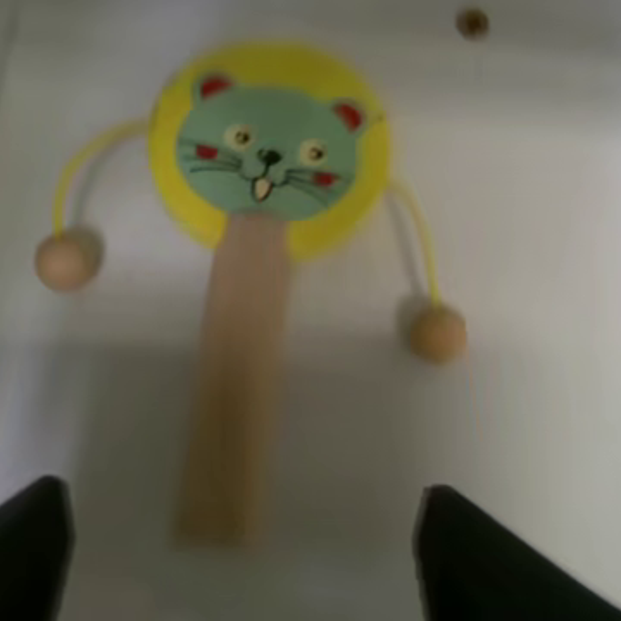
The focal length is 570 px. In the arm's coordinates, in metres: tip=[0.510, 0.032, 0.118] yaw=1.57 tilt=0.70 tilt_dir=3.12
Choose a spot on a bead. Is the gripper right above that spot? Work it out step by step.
Bead: at (68, 261)
Where the gripper would land: (242, 483)
Gap right in the image ≈ -0.037 m
Gap up in the image ≈ 0.043 m
Image right, in the arm's axes = (cos(yaw), sin(yaw)) = (cos(1.57), sin(1.57)) = (0.001, 1.000)
Image up, in the arm's axes = (-sin(yaw), cos(yaw)) = (-1.000, 0.001)
Move = gap right · image right + gap up · image up = -0.037 · (0.001, 1.000) + 0.043 · (-1.000, 0.001) = (-0.043, -0.037) m
New position = tip + move = (0.510, 0.032) + (-0.043, -0.037) = (0.467, -0.005) m
Length of the move = √((-0.043)² + (-0.037)²) = 0.057 m
Lined up (within 0.02 m)? 0.057 ≥ 0.02, so no
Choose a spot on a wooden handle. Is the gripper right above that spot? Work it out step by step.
Wooden handle: at (232, 397)
Where the gripper would land: (242, 483)
Gap right in the image ≈ -0.003 m
Gap up in the image ≈ 0.016 m
Image right, in the arm's axes = (cos(yaw), sin(yaw)) = (cos(1.57), sin(1.57)) = (0.001, 1.000)
Image up, in the arm's axes = (-sin(yaw), cos(yaw)) = (-1.000, 0.001)
Move = gap right · image right + gap up · image up = -0.003 · (0.001, 1.000) + 0.016 · (-1.000, 0.001) = (-0.016, -0.003) m
New position = tip + move = (0.510, 0.032) + (-0.016, -0.003) = (0.494, 0.029) m
Length of the move = √((-0.016)² + (-0.003)²) = 0.016 m
Lined up (within 0.02 m)? 0.016 < 0.02, so yes
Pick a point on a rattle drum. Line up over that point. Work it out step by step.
Rattle drum: at (254, 225)
Where the gripper would land: (242, 483)
Gap right in the image ≈ 0.001 m
Gap up in the image ≈ 0.052 m
Image right, in the arm's axes = (cos(yaw), sin(yaw)) = (cos(1.57), sin(1.57)) = (0.001, 1.000)
Image up, in the arm's axes = (-sin(yaw), cos(yaw)) = (-1.000, 0.001)
Move = gap right · image right + gap up · image up = 0.001 · (0.001, 1.000) + 0.052 · (-1.000, 0.001) = (-0.052, 0.001) m
New position = tip + move = (0.510, 0.032) + (-0.052, 0.001) = (0.458, 0.033) m
Length of the move = √((-0.052)² + 0.001²) = 0.052 m
Lined up before moving (within 0.02 m)? 0.052 ≥ 0.02, so no
